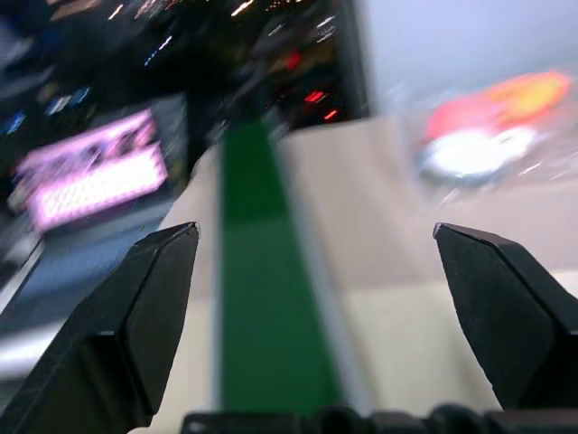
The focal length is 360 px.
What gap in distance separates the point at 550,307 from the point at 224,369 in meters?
0.213

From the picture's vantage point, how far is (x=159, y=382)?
73 millimetres

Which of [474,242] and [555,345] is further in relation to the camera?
[474,242]

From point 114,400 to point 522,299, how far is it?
0.078m

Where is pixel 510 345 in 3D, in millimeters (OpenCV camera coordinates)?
(45, 26, 71)

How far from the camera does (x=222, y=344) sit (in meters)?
0.253

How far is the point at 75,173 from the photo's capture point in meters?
0.784

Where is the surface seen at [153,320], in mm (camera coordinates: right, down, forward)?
(-27, 21, 72)

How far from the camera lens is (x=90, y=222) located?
2.585 feet

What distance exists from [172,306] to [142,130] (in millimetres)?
792

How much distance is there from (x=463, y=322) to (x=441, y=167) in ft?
1.220

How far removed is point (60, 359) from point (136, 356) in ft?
0.040

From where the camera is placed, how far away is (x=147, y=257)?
77 mm

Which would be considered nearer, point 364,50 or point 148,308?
point 148,308

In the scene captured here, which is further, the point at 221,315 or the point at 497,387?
the point at 221,315

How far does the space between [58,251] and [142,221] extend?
0.625 feet

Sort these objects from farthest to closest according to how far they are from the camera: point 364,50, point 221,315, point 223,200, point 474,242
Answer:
1. point 364,50
2. point 223,200
3. point 221,315
4. point 474,242

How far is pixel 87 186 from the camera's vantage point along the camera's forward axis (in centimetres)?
78.5

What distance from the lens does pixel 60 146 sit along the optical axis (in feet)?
2.573

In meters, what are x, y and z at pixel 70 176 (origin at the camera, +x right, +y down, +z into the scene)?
(-0.476, -0.089, 0.785)

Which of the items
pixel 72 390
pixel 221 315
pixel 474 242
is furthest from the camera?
pixel 221 315

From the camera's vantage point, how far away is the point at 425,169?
442mm

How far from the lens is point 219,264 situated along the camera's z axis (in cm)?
32.9
